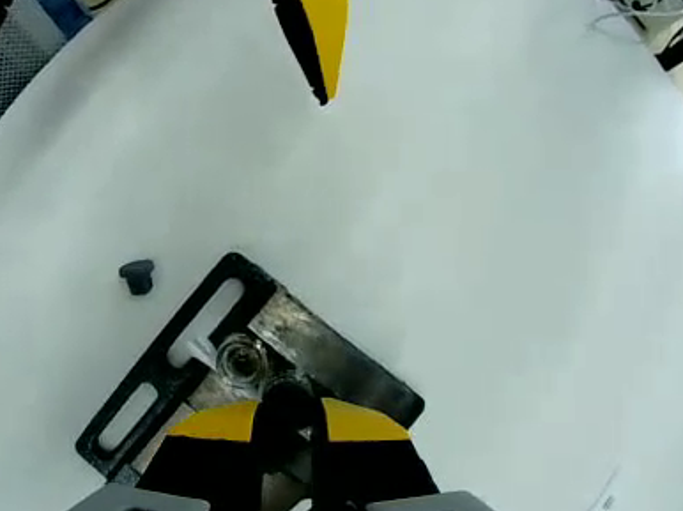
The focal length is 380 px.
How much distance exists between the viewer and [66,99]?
0.561 feet

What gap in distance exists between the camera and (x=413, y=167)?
0.22 m

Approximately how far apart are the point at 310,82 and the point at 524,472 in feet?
0.94

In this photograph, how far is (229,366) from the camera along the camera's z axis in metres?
0.14

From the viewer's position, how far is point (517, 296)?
0.740 feet

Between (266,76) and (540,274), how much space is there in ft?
0.71

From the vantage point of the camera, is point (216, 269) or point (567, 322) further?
point (567, 322)

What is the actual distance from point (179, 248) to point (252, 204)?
0.148 ft

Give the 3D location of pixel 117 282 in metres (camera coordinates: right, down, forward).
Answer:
(-0.117, 0.016, 0.173)

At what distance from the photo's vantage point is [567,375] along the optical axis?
0.23m

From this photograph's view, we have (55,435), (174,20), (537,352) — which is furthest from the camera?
(537,352)

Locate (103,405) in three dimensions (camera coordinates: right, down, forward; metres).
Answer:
(-0.123, 0.085, 0.162)

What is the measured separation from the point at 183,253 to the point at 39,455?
0.16 meters

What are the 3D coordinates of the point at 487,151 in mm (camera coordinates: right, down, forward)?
(99, -66, 230)

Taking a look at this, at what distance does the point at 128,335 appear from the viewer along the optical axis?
6.78 inches

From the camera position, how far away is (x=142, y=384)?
16.9 centimetres

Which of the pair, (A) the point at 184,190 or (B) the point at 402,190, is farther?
(B) the point at 402,190

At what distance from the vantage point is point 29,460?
147 millimetres

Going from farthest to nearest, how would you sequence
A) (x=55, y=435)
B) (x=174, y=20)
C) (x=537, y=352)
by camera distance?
(x=537, y=352), (x=174, y=20), (x=55, y=435)

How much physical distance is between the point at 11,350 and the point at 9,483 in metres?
0.10

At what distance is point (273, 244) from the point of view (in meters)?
0.19

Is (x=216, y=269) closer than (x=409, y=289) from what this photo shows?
Yes

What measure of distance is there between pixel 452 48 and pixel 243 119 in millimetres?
160
